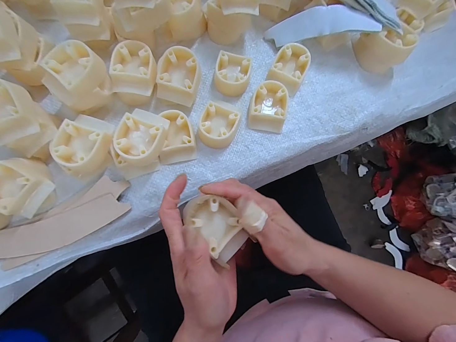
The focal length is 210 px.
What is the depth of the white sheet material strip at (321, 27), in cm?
28.1
